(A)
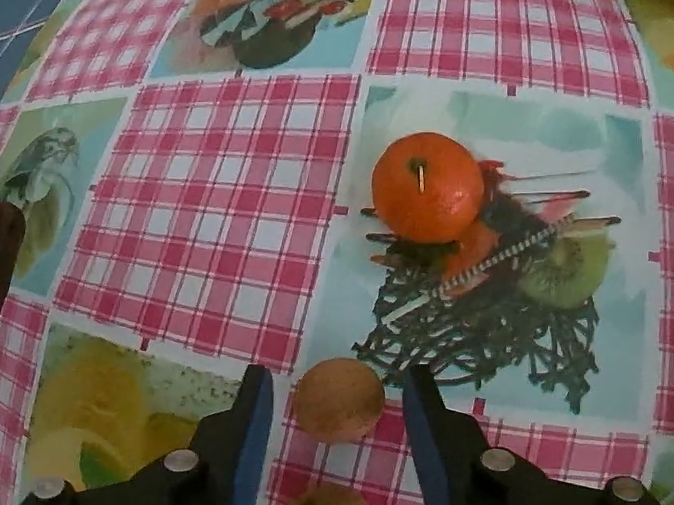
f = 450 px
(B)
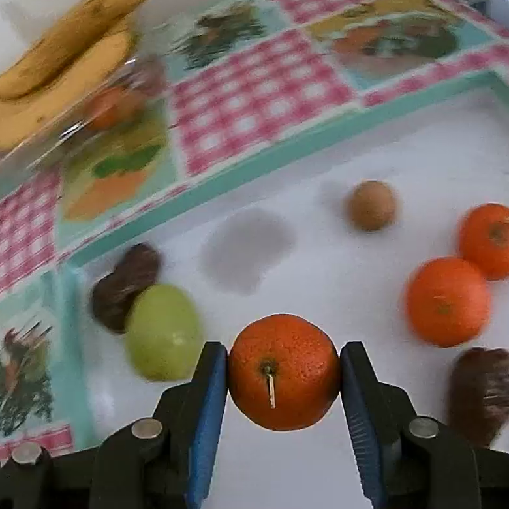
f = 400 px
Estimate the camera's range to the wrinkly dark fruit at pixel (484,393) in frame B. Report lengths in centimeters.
13.4
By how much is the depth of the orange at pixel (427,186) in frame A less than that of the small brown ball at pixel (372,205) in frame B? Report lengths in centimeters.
6.4
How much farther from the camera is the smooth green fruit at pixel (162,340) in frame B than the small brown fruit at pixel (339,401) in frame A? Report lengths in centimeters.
6.9
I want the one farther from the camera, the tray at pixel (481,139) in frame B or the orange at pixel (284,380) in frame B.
tray
